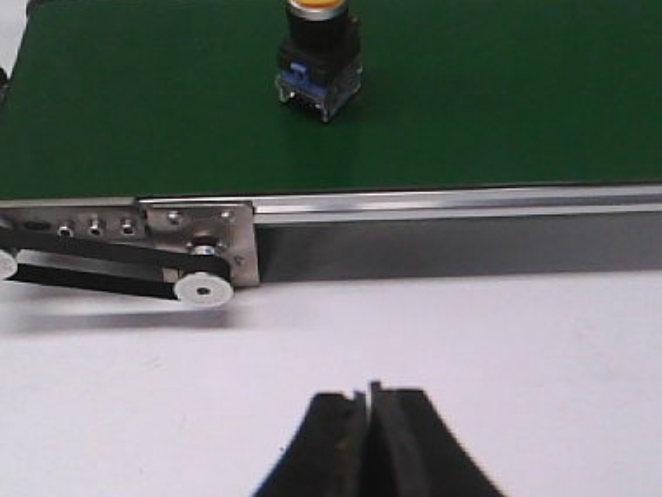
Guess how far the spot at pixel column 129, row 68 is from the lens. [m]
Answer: 0.455 m
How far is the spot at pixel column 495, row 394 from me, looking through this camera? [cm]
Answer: 41.2 cm
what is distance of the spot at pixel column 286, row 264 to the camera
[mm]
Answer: 463 mm
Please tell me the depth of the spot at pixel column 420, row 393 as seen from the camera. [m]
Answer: 0.117 m
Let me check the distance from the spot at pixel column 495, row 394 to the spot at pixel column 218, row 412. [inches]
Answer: 5.3 in
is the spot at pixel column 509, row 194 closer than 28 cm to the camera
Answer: no
